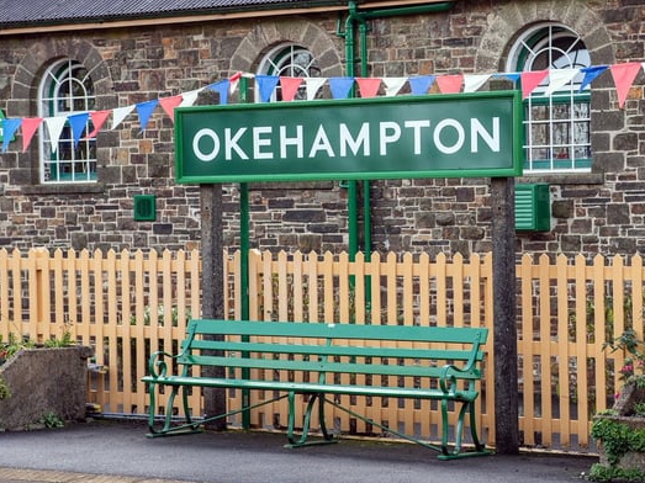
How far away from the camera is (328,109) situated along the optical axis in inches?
438

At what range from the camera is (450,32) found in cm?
1669

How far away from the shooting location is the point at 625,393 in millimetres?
9700

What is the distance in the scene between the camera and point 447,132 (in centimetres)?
1061

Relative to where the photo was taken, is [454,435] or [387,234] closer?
[454,435]

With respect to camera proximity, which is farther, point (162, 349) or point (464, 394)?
point (162, 349)

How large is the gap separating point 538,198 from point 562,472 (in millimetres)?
6487

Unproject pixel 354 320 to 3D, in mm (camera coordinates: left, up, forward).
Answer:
(-280, -695, 13027)

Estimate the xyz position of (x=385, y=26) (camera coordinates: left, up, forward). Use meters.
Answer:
(-0.72, 2.48, 17.11)

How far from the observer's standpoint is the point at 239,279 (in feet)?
39.8

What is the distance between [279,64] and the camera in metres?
18.2

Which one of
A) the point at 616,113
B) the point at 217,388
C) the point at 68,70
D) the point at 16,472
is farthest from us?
the point at 68,70

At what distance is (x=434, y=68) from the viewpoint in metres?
16.8

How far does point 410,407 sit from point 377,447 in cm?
56

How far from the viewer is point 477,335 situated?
10.3 meters

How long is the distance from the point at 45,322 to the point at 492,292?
179 inches

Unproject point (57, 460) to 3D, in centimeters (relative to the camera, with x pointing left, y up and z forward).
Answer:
(185, -153, 1046)

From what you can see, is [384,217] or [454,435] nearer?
[454,435]

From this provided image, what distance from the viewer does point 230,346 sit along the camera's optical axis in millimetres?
11436

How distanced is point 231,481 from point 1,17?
38.3 ft

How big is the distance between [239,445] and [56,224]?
935cm

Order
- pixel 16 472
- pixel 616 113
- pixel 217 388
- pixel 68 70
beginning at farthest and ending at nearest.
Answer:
pixel 68 70 → pixel 616 113 → pixel 217 388 → pixel 16 472

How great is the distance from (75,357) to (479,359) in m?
3.75
